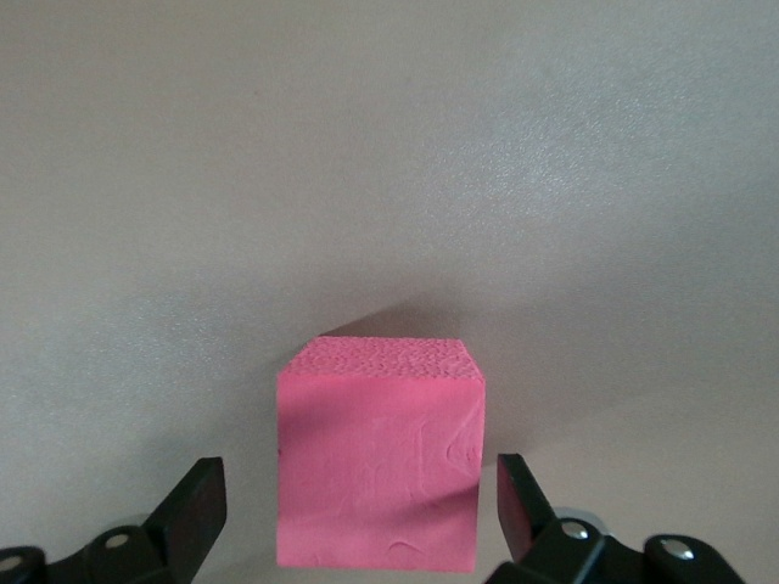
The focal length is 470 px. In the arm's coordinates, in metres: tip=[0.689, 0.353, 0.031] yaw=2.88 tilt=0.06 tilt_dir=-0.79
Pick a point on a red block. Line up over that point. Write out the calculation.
Red block: at (382, 414)
Spot straight below the gripper: (361, 465)
Error right in the picture ≈ 0.009 m
Error up in the picture ≈ 0.027 m
Picture right, in the arm's axes = (cos(yaw), sin(yaw)) = (cos(2.88), sin(2.88)) = (-0.966, 0.259)
Picture up, in the arm's axes = (-sin(yaw), cos(yaw)) = (-0.259, -0.966)
Move = error right × picture right + error up × picture up = 0.009 × (-0.966, 0.259) + 0.027 × (-0.259, -0.966) = (-0.016, -0.024) m
Target = tip + move = (0.689, 0.353) + (-0.016, -0.024) = (0.673, 0.329) m
Length of the move = √((-0.016)² + (-0.024)²) = 0.029 m
Lined up before the move (within 0.02 m)? 0.029 ≥ 0.02, so no
